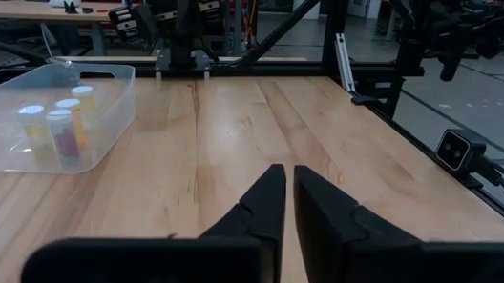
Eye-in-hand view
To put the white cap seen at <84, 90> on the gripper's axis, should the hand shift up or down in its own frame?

Down.

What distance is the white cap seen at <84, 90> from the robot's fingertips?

427 millimetres.

